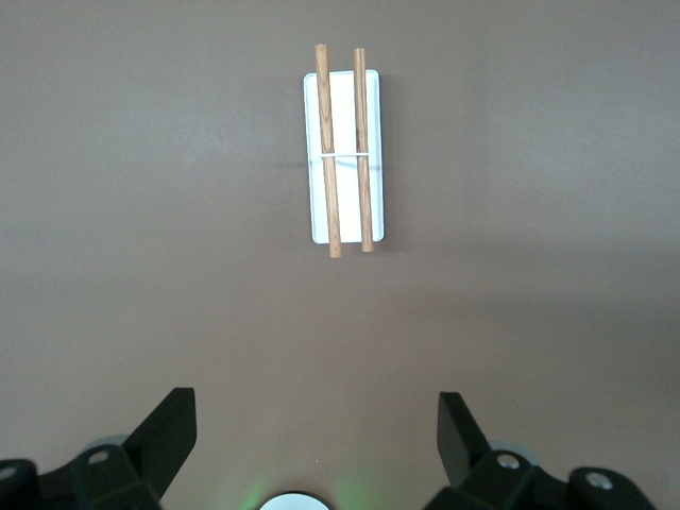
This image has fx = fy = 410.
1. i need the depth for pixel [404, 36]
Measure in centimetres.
56.7 cm
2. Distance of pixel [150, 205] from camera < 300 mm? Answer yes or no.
no
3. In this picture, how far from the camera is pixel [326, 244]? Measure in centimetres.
62.5 cm
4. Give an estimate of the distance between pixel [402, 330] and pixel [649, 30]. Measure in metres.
0.537 m
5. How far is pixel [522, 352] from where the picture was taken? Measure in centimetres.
64.3 cm
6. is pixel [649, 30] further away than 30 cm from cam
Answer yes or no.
yes
